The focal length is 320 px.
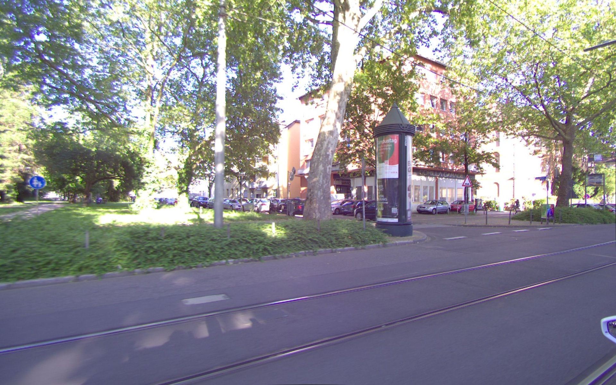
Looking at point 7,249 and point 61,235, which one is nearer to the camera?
point 7,249

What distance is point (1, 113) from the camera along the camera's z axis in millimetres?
37550

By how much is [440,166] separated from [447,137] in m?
4.27

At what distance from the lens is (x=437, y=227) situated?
16.1 metres

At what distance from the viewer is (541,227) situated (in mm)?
15964

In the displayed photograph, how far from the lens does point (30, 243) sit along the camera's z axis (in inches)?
263

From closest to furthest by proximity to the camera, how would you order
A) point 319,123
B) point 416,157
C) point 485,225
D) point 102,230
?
point 102,230
point 319,123
point 485,225
point 416,157

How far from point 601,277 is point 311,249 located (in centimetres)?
641

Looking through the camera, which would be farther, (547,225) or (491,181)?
(491,181)

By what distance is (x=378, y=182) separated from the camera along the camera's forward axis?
1310 cm

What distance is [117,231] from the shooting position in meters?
7.67

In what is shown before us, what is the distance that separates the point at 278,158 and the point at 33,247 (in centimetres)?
4415

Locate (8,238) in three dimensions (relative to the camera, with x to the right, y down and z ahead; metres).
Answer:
(-6.27, 0.88, 6.56)

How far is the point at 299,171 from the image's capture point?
4587cm

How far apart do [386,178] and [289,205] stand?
9497 millimetres

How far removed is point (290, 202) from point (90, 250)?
14674 millimetres

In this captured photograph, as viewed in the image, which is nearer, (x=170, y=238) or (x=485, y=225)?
(x=170, y=238)

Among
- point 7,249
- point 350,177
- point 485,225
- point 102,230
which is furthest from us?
point 350,177

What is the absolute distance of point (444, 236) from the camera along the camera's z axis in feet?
42.2

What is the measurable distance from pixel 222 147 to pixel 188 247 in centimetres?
353

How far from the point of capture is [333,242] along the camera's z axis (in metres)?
9.95

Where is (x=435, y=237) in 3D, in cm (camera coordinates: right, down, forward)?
(496, 162, 1255)

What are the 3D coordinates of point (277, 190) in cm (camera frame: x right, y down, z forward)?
(-542, -67, 5241)
